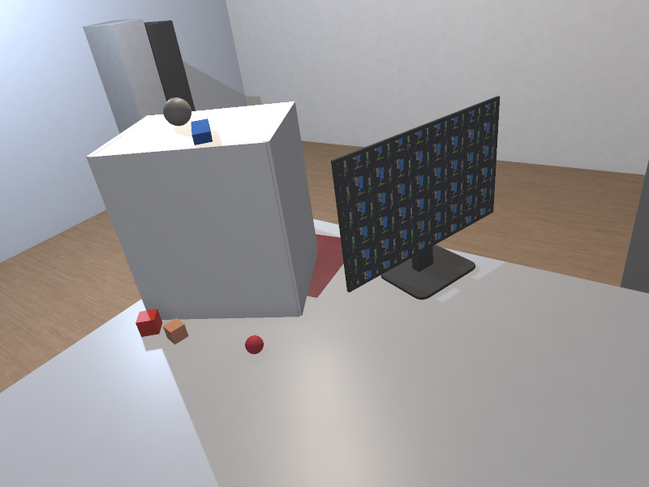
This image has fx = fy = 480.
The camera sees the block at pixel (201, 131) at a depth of 1.037 m.
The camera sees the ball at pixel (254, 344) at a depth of 1.103 m.
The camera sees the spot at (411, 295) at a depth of 1.237 m.
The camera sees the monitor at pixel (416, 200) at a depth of 1.188 m.
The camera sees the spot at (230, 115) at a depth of 1.218 m.
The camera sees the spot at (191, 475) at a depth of 0.873 m.
